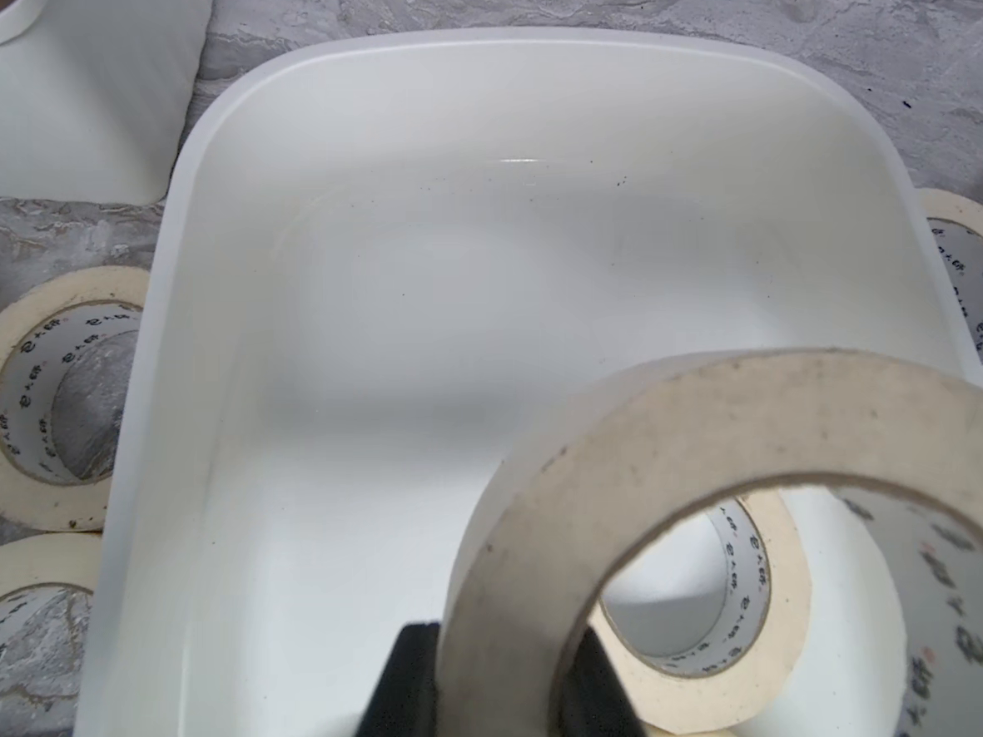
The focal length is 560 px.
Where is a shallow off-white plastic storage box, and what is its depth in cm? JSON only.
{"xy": [465, 220], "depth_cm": 32.7}
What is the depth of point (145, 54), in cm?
27.7
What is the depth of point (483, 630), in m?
0.07
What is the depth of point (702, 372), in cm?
7.2
